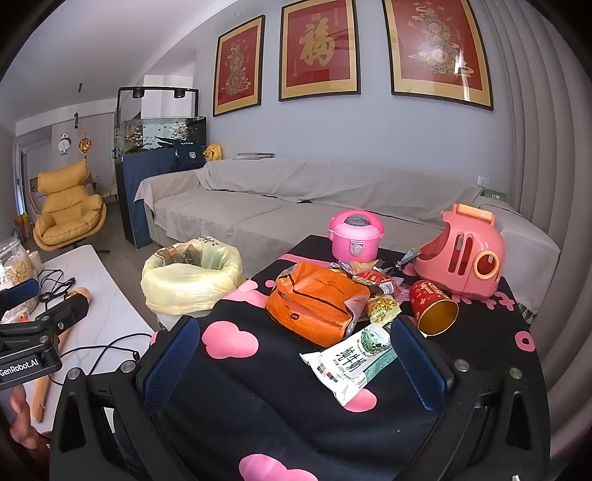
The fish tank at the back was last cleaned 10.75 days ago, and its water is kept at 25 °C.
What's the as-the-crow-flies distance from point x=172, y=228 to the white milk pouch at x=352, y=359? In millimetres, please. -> 1525mm
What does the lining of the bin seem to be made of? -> Thin plastic
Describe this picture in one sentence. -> A gripper reaches towards a cloth-covered table holding wrappers, an open can and pink toys, with a lined bin beside it and a covered sofa behind in a living room.
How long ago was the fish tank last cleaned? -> The fish tank was last cleaned 10.75 days ago.
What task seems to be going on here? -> Someone seems to be clearing rubbish off the table, probably into the lined bin.
